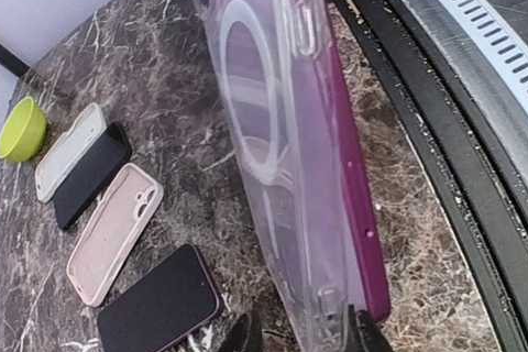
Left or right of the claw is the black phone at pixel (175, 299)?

Pretty sure it's left.

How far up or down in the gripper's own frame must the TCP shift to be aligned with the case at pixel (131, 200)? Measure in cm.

For the arm to point straight at the case at pixel (131, 200), its up/down shift in the end effector's frame is 13.0 cm down.

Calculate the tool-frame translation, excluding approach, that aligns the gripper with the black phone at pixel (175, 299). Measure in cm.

It's 10.3 cm to the left and 15.9 cm down.

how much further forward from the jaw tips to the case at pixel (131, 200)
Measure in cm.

23.9 cm in the pointing direction.

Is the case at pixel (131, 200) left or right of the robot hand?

I'd say left.

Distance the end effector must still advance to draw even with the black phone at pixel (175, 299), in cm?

13.7 cm from the fingertips.

